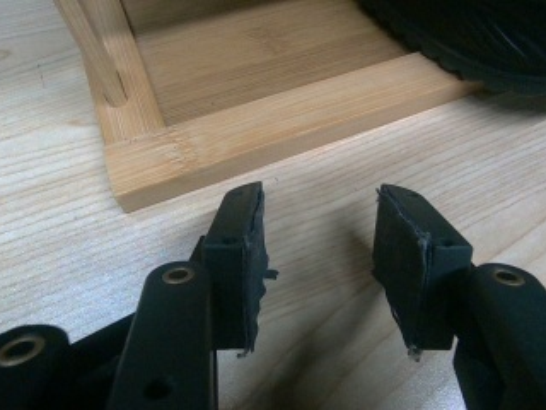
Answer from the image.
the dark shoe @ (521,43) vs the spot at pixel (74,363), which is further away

the dark shoe @ (521,43)

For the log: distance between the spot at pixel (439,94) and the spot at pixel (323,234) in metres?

0.070 metres

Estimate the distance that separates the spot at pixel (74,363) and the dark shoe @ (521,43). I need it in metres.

0.141 metres

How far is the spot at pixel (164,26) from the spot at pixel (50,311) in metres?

0.117 metres

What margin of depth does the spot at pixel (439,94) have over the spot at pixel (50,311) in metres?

0.031 metres

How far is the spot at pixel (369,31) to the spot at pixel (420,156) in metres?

0.063 metres

